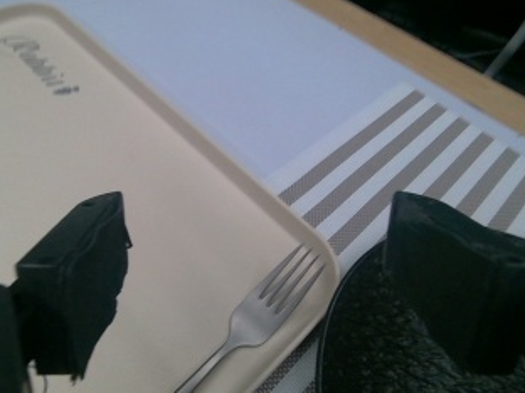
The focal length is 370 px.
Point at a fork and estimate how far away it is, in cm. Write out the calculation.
Pixel: (265, 309)
Edge pixels: (234, 311), (265, 341)
Apparent size = √((265 - 234)² + (341 - 311)²) = 43 px
Physical size ≈ 2.3 cm
Distance from the camera = focal length · physical size / apparent size = 370 · 2.3 / 43 = 19.8 cm
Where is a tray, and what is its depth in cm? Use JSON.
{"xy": [19, 126], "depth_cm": 26.7}
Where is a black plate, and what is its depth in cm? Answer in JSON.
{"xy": [381, 355], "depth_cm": 18.6}
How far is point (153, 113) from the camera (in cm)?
28.4
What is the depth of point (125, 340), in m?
0.19
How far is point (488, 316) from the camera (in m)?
0.06
